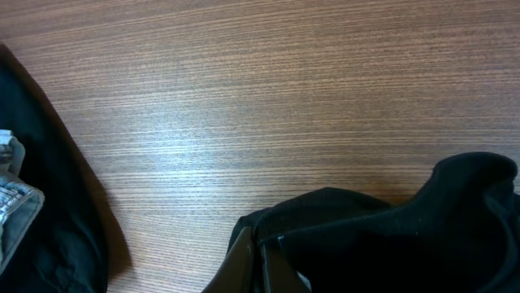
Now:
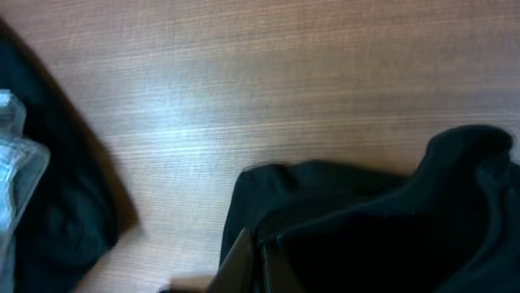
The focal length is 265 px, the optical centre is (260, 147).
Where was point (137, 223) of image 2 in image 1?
[130, 266]
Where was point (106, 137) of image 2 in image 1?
[104, 175]
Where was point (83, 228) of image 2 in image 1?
[73, 272]
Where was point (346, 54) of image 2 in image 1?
[347, 102]
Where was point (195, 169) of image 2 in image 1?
[193, 211]
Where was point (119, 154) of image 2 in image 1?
[116, 192]
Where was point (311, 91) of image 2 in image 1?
[312, 137]
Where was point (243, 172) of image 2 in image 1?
[242, 216]
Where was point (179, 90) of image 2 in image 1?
[180, 131]
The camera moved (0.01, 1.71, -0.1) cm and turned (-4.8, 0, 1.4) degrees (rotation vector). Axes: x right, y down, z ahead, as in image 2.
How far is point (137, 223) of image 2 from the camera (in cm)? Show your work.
Match in image 1: (130, 266)
Lens distortion: small
With the camera's turn undone = (130, 266) rotated by (4.8, 0, -1.4) degrees = (137, 243)
Disparity in y = 243 − 223 = 20 px
Pixels from centre = 243 − 147 = 96 px
Depth = (focal length × move down − pixels from centre × move ahead) / disparity = (265 × 1.71 − 96 × (-0.1)) / 20 = (453.15 − (-9.6)) / 20 = 462.75 / 20 = 23.1 cm
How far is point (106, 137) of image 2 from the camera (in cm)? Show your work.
Match in image 1: (104, 175)
Lens distortion: small
With the camera's turn undone = (104, 175) rotated by (4.8, 0, -1.4) degrees = (105, 156)
Disparity in y = 156 − 137 = 19 px
Pixels from centre = 156 − 147 = 9 px
Depth = (focal length × move down − pixels from centre × move ahead) / disparity = (265 × 1.71 − 9 × (-0.1)) / 19 = (453.15 − (-0.9)) / 19 = 454.05 / 19 = 23.9 cm
